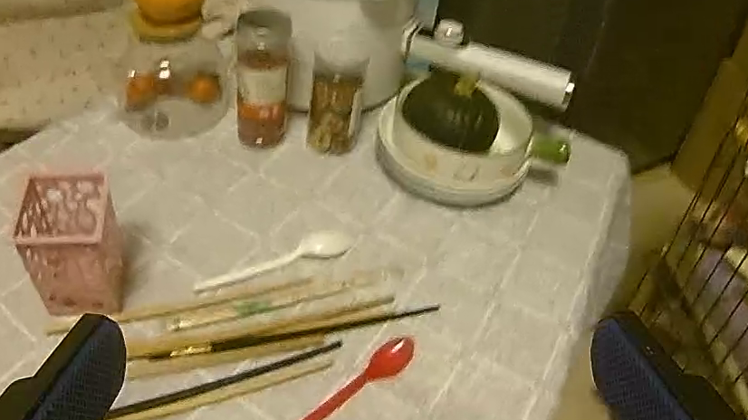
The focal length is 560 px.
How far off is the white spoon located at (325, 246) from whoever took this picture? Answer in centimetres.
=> Estimated at 51.3 cm.
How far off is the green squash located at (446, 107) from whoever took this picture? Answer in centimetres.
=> Estimated at 55.3 cm.
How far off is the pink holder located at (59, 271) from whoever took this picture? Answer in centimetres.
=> Estimated at 37.5 cm.
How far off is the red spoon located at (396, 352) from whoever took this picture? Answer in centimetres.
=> Estimated at 42.8 cm.
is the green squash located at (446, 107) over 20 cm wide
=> nope
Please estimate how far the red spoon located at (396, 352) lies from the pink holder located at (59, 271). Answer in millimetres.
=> approx 272 mm
